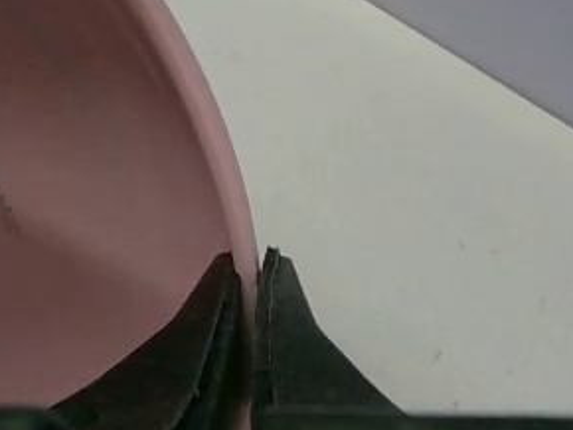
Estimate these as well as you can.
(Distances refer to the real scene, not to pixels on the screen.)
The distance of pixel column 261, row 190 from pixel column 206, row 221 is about 41.5 centimeters.
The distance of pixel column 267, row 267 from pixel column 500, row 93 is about 63.7 centimeters.
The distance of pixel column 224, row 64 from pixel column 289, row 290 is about 50.7 centimeters.
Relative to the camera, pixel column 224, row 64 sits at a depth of 60.9 centimeters.
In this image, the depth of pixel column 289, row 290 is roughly 12.1 centimeters.
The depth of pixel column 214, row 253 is 15.8 centimeters.
